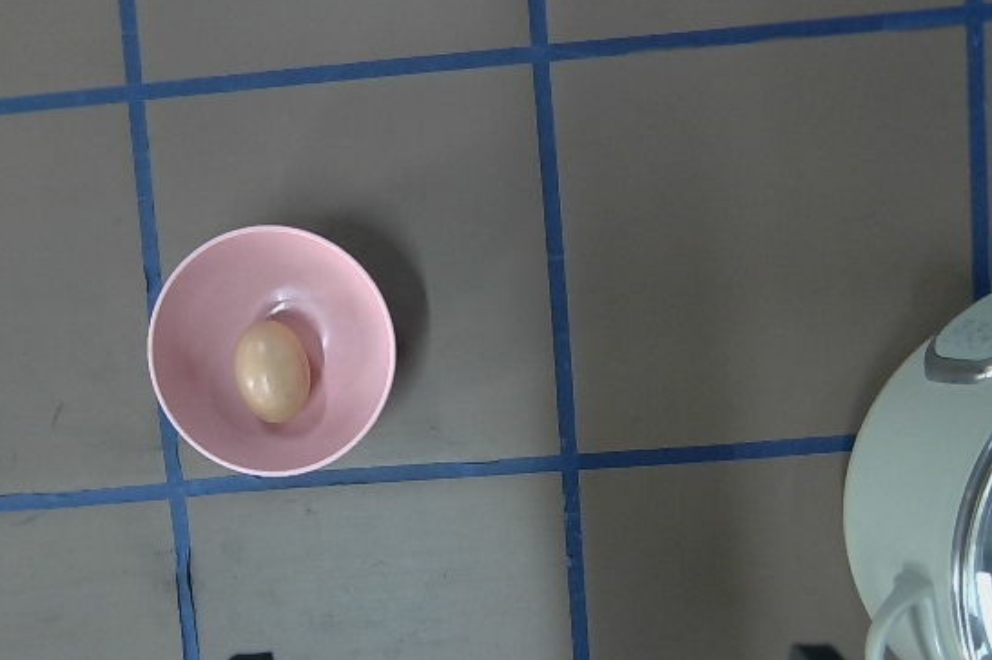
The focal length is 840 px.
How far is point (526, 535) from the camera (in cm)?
50.7
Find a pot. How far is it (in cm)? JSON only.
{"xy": [940, 475], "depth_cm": 38.7}
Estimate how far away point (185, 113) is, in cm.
50.0
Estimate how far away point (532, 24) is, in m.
0.485
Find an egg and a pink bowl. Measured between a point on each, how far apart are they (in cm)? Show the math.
Egg: pixel (271, 367), depth: about 47.3 cm
Pink bowl: pixel (283, 274), depth: about 48.6 cm
Difference in the image plane: about 5.4 cm
Depth difference = 48.6 - 47.3 = 1.3 cm
Straight-line distance = sqrt(difference in the image plane^2 + depth difference^2) = sqrt(5.4^2 + 1.3^2) = 5.6 cm
